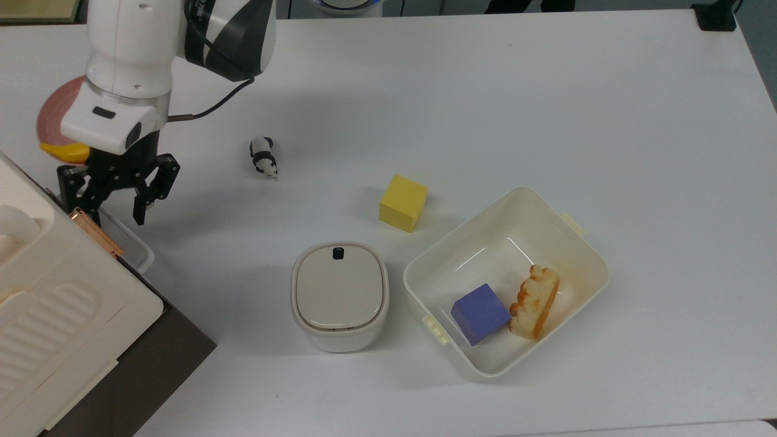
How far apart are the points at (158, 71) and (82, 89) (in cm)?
8.0
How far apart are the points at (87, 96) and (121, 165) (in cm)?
9.3
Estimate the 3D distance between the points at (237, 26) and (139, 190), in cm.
25.0
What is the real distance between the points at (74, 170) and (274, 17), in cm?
29.4
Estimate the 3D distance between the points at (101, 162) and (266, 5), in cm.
26.1
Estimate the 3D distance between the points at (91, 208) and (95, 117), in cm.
16.5
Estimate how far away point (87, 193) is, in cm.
67.5
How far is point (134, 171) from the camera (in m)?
0.668
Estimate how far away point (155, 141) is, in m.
0.637
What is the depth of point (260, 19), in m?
0.609
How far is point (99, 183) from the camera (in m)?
0.652
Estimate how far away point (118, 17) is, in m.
0.509
